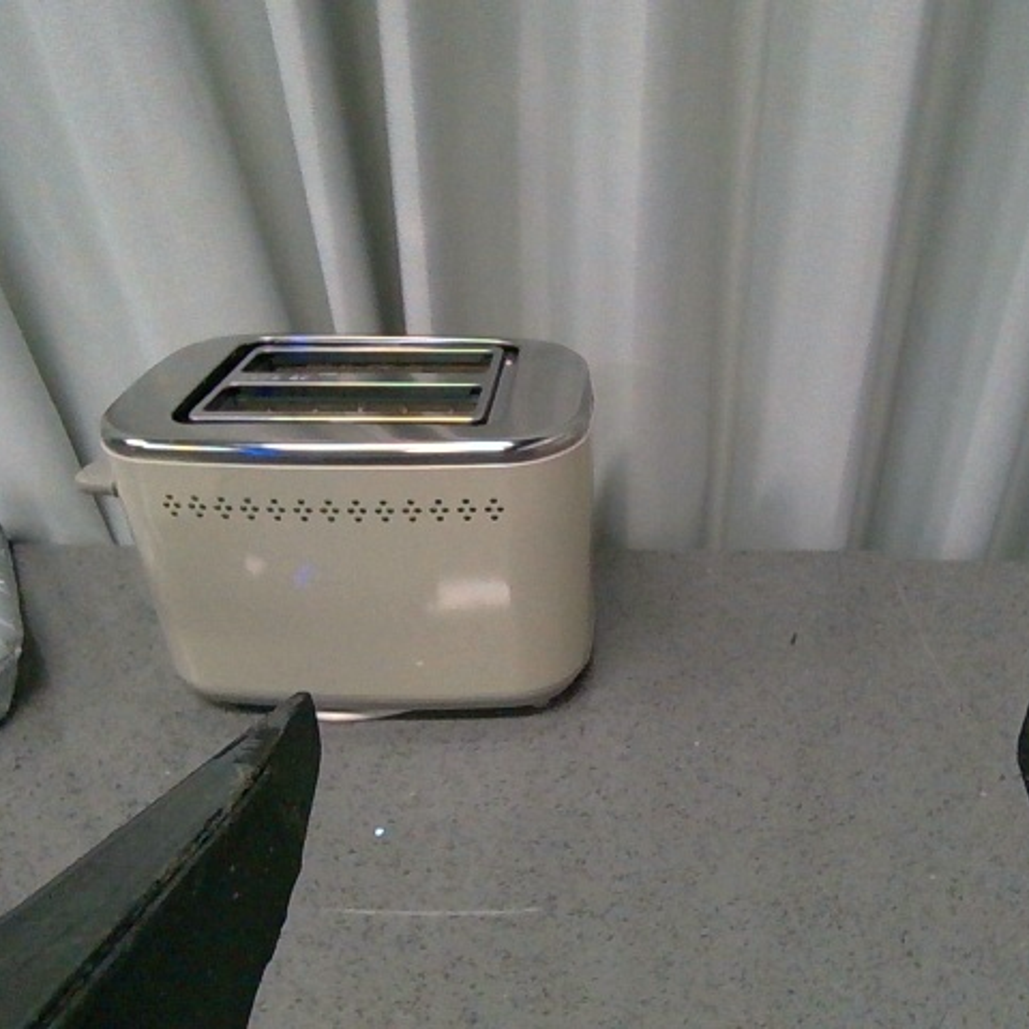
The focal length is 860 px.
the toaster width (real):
24 centimetres
